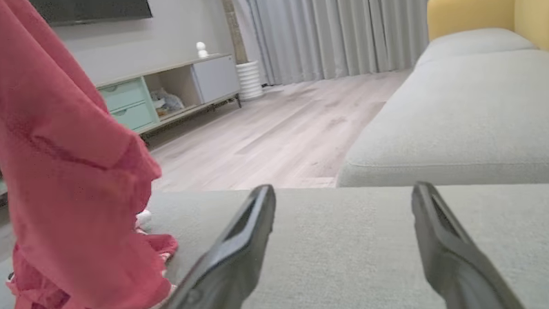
Point 30,265 lies at roughly 0.3 meters from the camera.
From the lens, point 207,88 is about 2.9 meters away.
Point 282,165 is at a depth of 1.6 meters.
The camera sees point 338,41 at a depth of 3.6 meters.
In this image, the depth of point 488,236 is roughly 0.3 meters.
